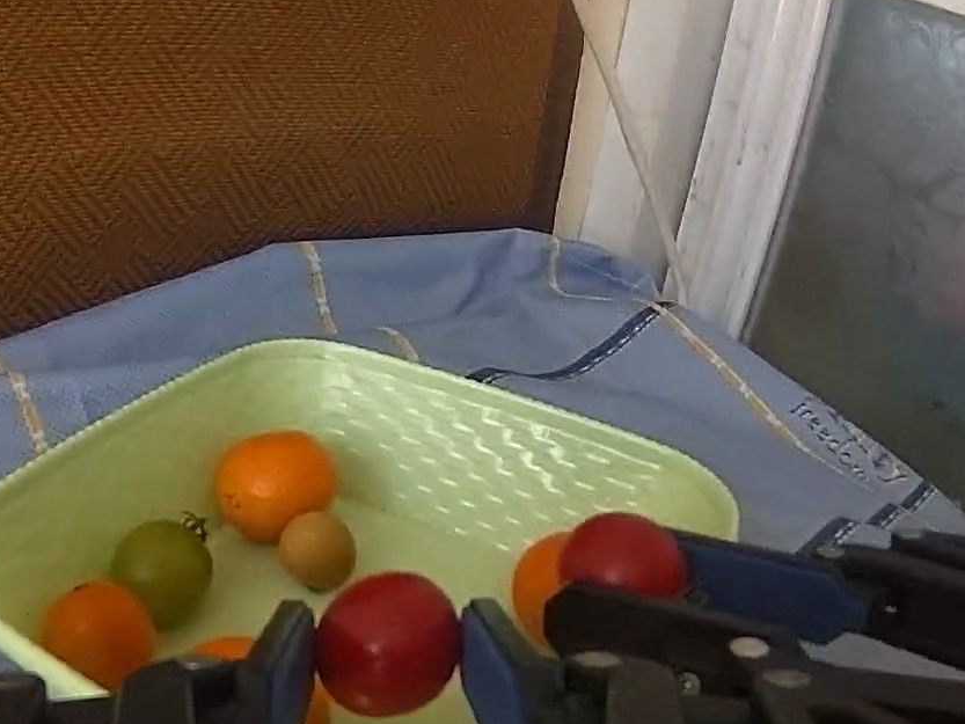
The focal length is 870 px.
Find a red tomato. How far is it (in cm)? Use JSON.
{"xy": [390, 629], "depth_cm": 14.1}
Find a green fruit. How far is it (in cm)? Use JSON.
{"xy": [159, 562], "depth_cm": 23.1}
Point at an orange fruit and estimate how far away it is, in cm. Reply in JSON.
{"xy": [275, 478], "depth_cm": 26.8}
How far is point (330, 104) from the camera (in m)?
0.391
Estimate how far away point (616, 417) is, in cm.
39.4
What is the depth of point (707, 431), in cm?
39.4
